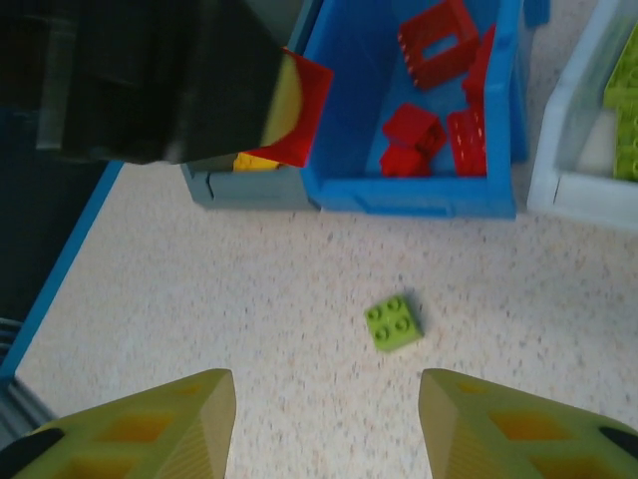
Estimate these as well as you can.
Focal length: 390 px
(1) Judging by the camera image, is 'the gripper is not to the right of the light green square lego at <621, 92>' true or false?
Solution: True
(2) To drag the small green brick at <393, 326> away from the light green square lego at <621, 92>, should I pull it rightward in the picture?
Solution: No
